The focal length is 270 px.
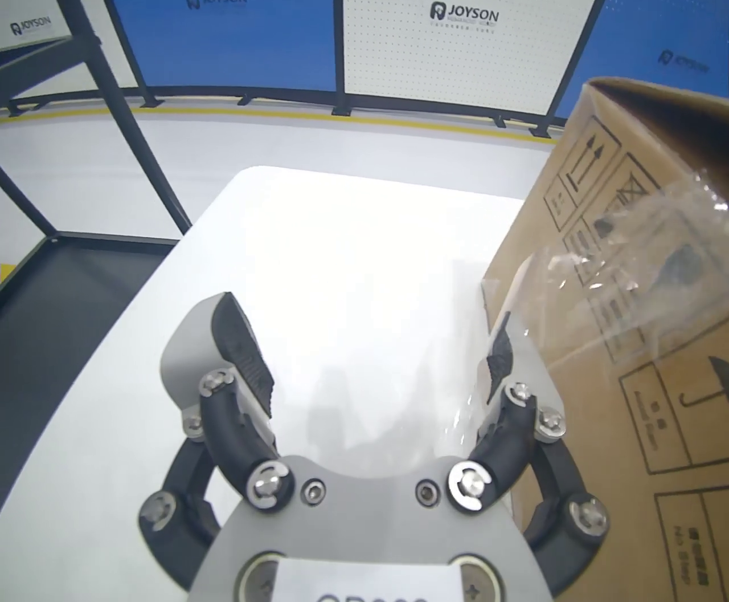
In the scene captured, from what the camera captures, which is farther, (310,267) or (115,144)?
(115,144)

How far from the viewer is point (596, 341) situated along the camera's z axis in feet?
0.364

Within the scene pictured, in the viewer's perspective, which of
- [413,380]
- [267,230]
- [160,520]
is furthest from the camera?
[267,230]

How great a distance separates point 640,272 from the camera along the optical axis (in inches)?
3.65

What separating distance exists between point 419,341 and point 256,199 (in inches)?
9.99

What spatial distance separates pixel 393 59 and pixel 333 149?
0.737 meters

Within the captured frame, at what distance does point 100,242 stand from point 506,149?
6.967 feet

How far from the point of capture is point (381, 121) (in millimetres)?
1907

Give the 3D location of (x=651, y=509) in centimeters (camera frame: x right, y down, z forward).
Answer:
(8.6, 6.4, 7.3)

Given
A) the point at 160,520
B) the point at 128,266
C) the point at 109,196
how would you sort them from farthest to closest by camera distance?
the point at 109,196 > the point at 128,266 > the point at 160,520

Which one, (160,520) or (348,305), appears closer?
(160,520)

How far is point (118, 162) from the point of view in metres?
1.445

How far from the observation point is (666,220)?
0.084 m

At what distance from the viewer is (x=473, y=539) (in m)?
0.054

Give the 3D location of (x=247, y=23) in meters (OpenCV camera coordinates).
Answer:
(-0.790, -1.747, 1.583)

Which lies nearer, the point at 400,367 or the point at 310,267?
the point at 400,367

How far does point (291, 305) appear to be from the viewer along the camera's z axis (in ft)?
0.772

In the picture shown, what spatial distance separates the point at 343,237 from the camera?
287 mm

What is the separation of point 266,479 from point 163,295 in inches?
9.57

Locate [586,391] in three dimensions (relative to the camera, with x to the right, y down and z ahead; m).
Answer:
(0.091, 0.039, 0.112)

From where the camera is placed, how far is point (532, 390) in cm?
8.0

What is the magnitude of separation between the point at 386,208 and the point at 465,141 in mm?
1876

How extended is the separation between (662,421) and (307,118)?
2292 mm
